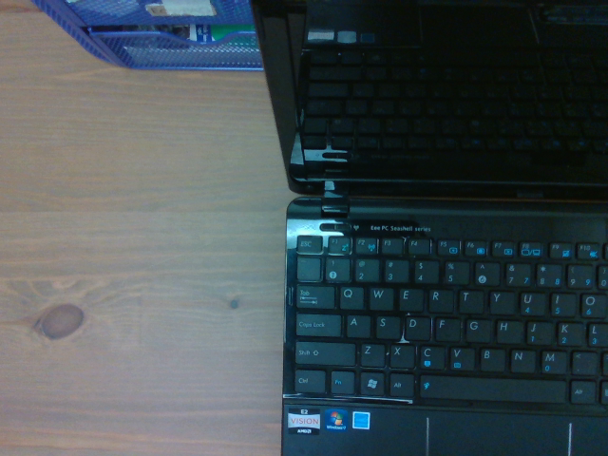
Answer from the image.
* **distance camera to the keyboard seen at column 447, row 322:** 33.2 centimetres.
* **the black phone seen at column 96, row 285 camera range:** Not visible.
